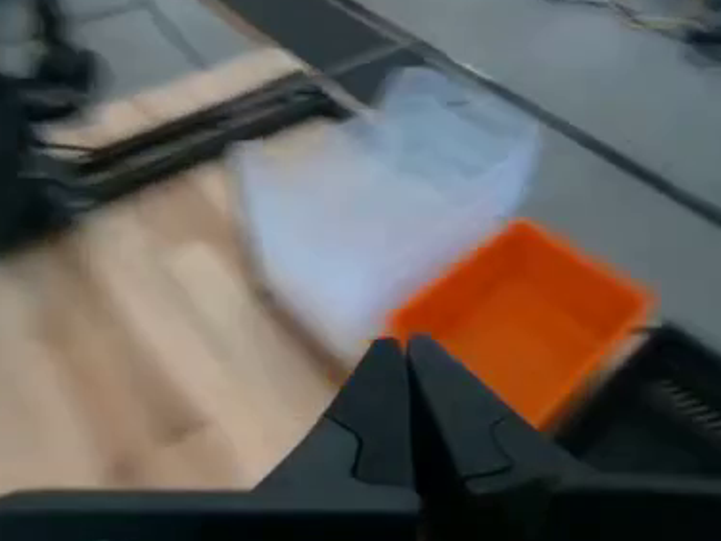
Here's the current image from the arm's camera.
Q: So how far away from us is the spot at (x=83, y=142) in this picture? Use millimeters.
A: 680
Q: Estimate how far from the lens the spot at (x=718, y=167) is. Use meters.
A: 2.11
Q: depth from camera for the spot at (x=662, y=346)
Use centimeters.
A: 42
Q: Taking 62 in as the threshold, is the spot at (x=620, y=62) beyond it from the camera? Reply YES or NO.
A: YES
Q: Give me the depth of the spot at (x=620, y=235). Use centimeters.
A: 187
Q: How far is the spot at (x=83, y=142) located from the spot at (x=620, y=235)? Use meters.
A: 1.60
